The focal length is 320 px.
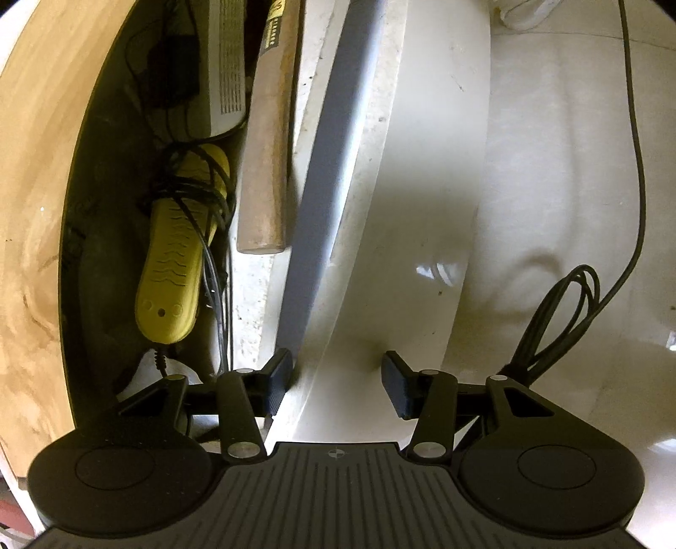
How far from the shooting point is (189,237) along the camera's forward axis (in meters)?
0.21

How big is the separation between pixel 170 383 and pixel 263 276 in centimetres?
12.5

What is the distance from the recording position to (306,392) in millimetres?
125

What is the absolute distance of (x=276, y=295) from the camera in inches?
7.38

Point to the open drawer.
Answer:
(106, 211)

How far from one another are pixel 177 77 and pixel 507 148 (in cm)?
25.0

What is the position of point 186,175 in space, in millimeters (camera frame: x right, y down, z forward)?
(-111, -81, 209)

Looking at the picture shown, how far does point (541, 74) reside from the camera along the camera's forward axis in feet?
0.47

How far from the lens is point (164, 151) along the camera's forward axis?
0.22 metres

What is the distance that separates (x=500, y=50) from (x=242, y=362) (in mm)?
308

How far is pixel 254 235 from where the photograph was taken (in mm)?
176

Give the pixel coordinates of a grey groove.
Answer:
[338,127]

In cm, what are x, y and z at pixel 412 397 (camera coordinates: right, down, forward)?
(2.5, 3.7, 9.5)

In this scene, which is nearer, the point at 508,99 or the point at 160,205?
the point at 508,99

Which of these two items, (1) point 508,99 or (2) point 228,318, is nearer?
(1) point 508,99

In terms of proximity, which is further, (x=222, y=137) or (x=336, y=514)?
(x=222, y=137)

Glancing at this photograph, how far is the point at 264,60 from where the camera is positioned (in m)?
0.18

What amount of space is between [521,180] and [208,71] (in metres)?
0.24

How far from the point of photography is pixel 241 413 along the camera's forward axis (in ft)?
0.24
